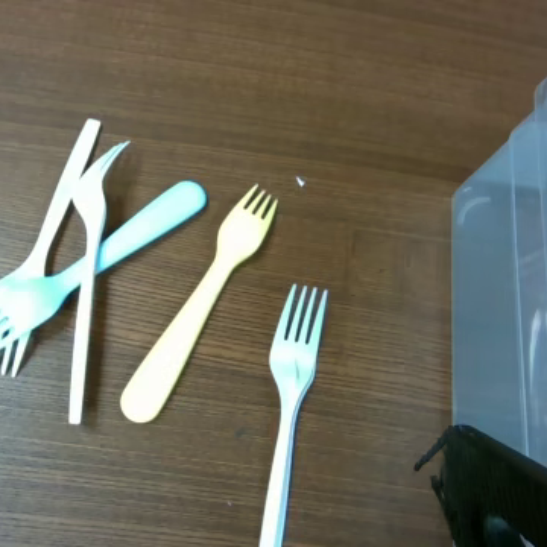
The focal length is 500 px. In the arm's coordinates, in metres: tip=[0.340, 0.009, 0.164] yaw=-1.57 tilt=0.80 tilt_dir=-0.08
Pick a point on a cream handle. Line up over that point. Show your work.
Cream handle: at (146, 392)
Where the gripper would land: (181, 451)
Offset right in the picture ≈ -0.019 m
Offset up in the picture ≈ 0.030 m
Picture right, in the arm's axes = (cos(yaw), sin(yaw)) = (cos(-1.57), sin(-1.57)) = (0.001, -1.000)
Picture up, in the arm's axes = (-sin(yaw), cos(yaw)) = (1.000, 0.001)
Move = offset right × picture right + offset up × picture up = -0.019 × (0.001, -1.000) + 0.030 × (1.000, 0.001) = (0.030, 0.019) m
Target = tip + move = (0.340, 0.009) + (0.030, 0.019) = (0.370, 0.028) m
Length of the move = √(0.030² + 0.019²) = 0.036 m
Already lined up (within 0.02 m)? 0.036 ≥ 0.02, so no
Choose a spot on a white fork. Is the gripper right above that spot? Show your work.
White fork: at (295, 344)
Where the gripper would land: (181, 451)
Offset right in the picture ≈ 0.064 m
Offset up in the picture ≈ 0.059 m
Picture right, in the arm's axes = (cos(yaw), sin(yaw)) = (cos(-1.57), sin(-1.57)) = (0.001, -1.000)
Picture up, in the arm's axes = (-sin(yaw), cos(yaw)) = (1.000, 0.001)
Move = offset right × picture right + offset up × picture up = 0.064 × (0.001, -1.000) + 0.059 × (1.000, 0.001) = (0.059, -0.064) m
Target = tip + move = (0.340, 0.009) + (0.059, -0.064) = (0.399, -0.055) m
Length of the move = √(0.059² + (-0.064)²) = 0.087 m
Lined up (within 0.02 m)? 0.087 ≥ 0.02, so no
